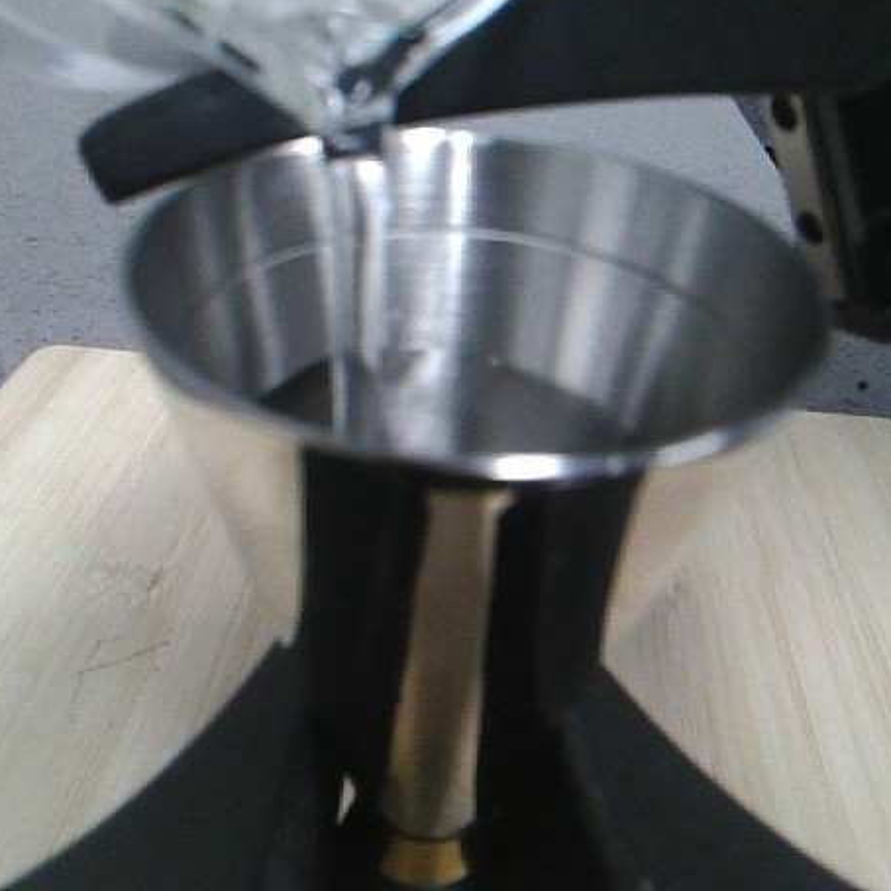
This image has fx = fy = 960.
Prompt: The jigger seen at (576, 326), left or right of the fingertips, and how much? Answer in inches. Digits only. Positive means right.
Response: 0.5

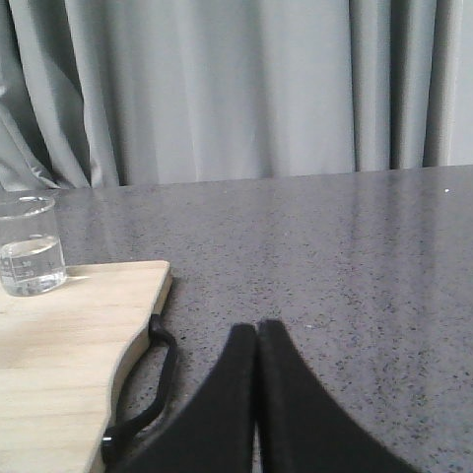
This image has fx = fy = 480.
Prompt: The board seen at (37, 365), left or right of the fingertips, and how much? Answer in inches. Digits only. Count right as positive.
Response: -4.8

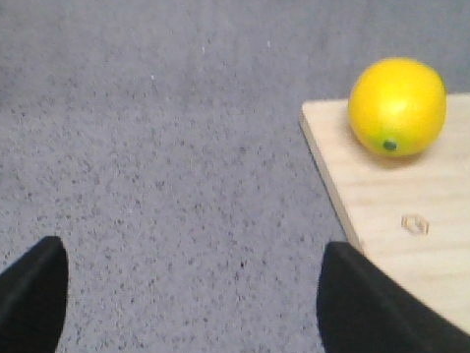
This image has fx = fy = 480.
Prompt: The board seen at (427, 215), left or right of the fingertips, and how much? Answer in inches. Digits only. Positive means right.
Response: 6.2

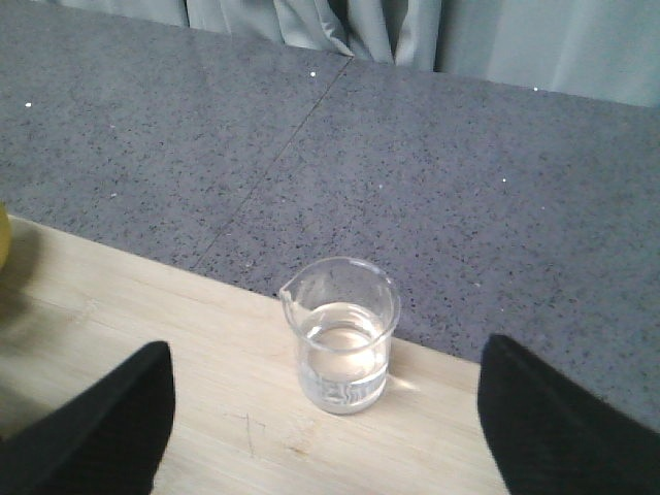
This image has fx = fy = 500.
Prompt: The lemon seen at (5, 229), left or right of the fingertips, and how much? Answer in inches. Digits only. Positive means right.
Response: -7.3

